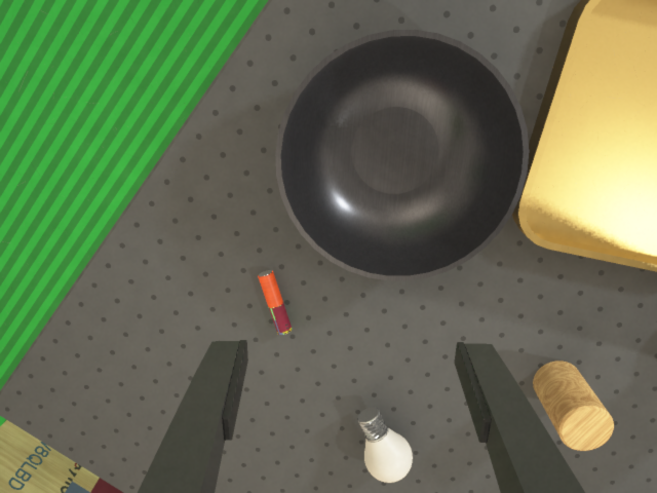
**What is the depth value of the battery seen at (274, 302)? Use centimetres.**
approx. 37.6 centimetres

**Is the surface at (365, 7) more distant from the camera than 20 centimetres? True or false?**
true

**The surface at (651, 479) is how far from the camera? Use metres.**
approx. 0.420 metres

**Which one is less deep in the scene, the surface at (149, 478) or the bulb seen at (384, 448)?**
the surface at (149, 478)

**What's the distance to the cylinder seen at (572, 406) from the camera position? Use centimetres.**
approx. 34.5 centimetres

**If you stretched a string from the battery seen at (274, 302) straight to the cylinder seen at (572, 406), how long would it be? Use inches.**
approx. 7.7 inches

